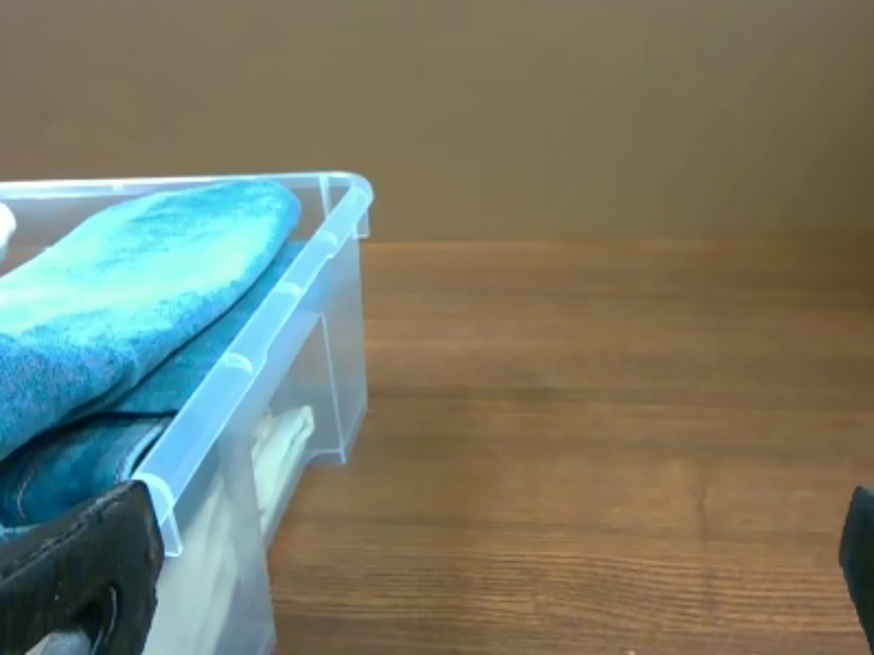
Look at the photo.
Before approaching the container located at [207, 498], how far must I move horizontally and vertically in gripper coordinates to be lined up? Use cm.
left by 9.7cm / down by 8.7cm

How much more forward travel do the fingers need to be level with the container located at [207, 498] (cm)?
about 9.6cm

